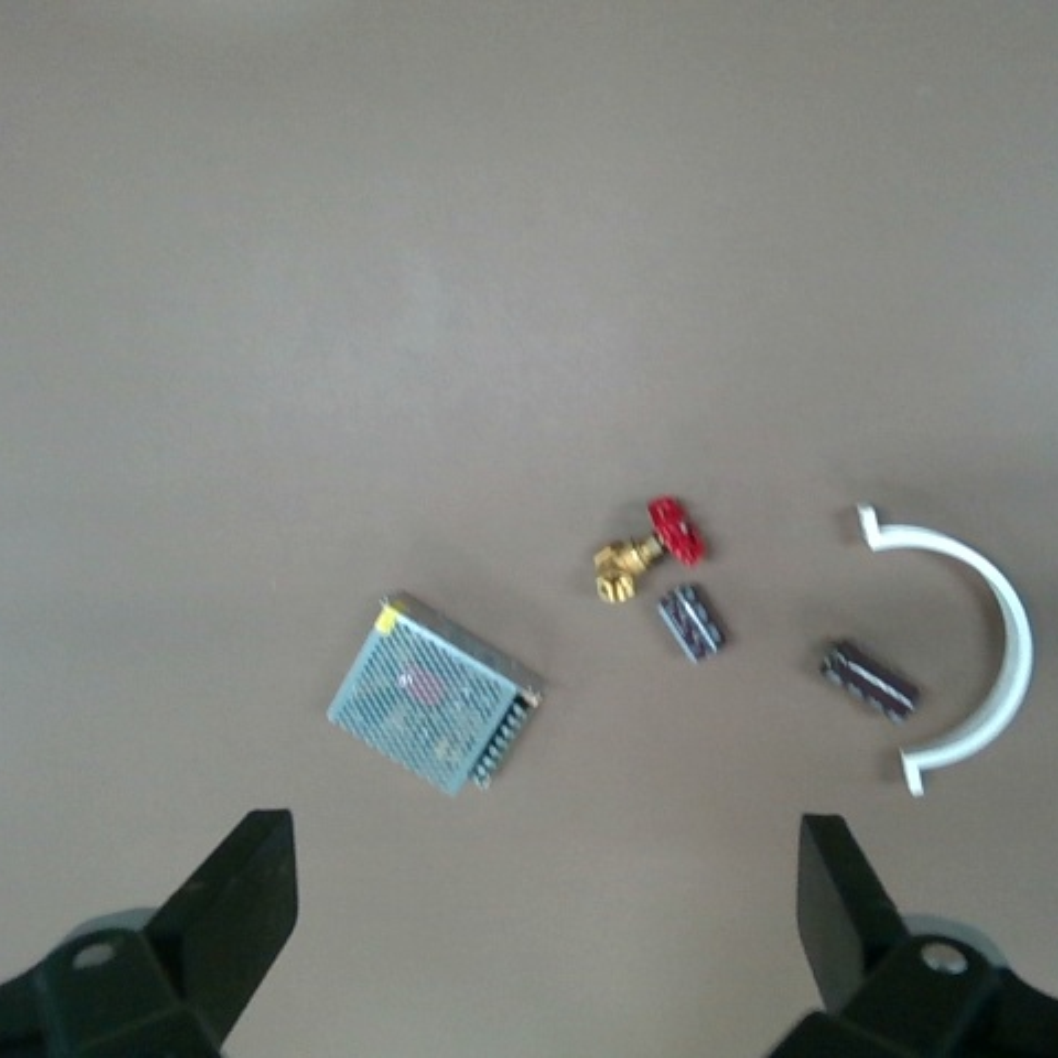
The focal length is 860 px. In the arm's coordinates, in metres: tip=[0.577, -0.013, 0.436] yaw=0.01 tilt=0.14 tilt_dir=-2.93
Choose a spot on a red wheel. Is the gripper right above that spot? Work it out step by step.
Red wheel: at (673, 527)
Going straight down, the gripper lands at: (674, 552)
Offset right in the image ≈ 0.001 m
Offset up in the image ≈ 0.022 m
Image right, in the arm's axes = (cos(yaw), sin(yaw)) = (cos(0.01), sin(0.01)) = (1.000, 0.010)
Image up, in the arm's axes = (-sin(yaw), cos(yaw)) = (-0.010, 1.000)
Move = offset right · image right + offset up · image up = 0.001 · (1.000, 0.010) + 0.022 · (-0.010, 1.000) = (0.001, 0.022) m
Goal = tip + move = (0.577, -0.013) + (0.001, 0.022) = (0.578, 0.009) m
Distance to move = √(0.001² + 0.022²) = 0.022 m
Lined up (within 0.02 m)? 0.022 ≥ 0.02, so no
